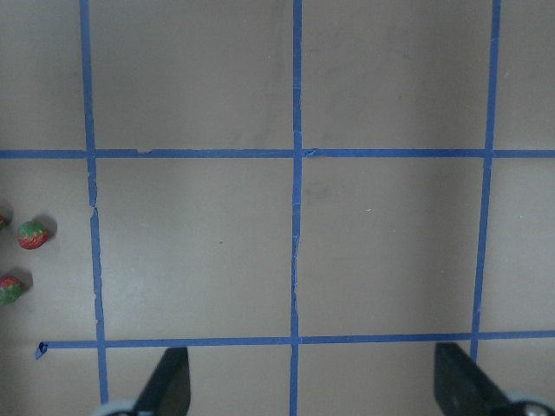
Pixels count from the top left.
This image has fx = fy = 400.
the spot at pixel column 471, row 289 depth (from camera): 21 inches
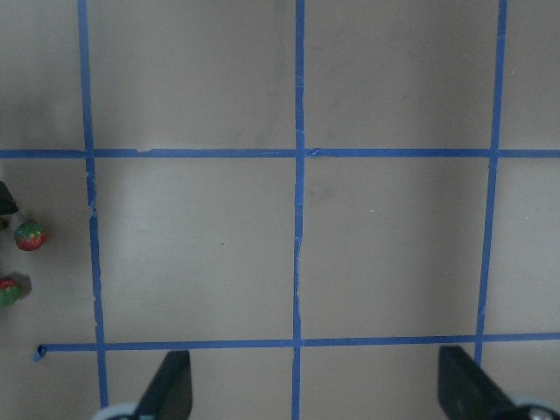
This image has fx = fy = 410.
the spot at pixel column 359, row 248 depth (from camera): 20 inches
